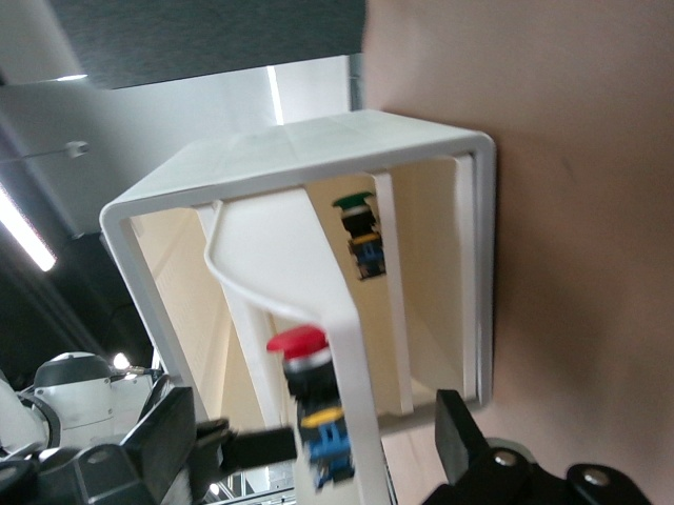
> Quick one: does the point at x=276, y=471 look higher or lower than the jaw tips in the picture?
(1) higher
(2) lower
2
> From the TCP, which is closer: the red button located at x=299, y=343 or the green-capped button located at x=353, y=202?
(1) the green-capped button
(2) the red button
2
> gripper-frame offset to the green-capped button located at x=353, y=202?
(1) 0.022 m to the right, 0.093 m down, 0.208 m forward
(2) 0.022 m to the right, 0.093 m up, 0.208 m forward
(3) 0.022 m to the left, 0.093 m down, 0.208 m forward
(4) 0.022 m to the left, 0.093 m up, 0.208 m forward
2
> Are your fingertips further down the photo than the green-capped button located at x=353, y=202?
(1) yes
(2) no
1
